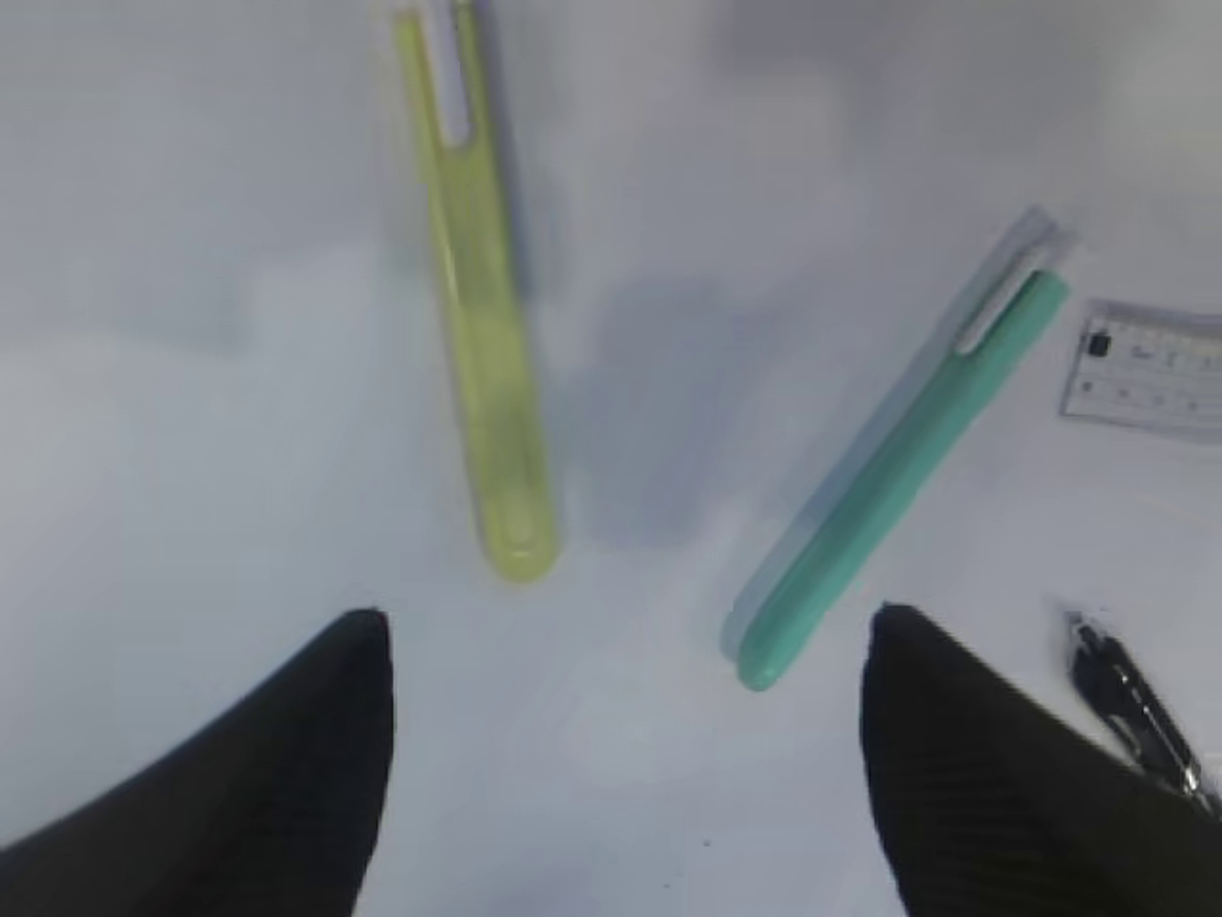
the yellow-green knife distance from viewpoint (cm): 19.2
distance from camera to the teal cutter (cm): 21.8
the teal cutter real-world length (cm): 11.8
the teal cutter width estimate (cm): 1.3
the yellow-green knife seen at [478, 325] ↔ the teal cutter seen at [900, 478] distance (cm): 10.3
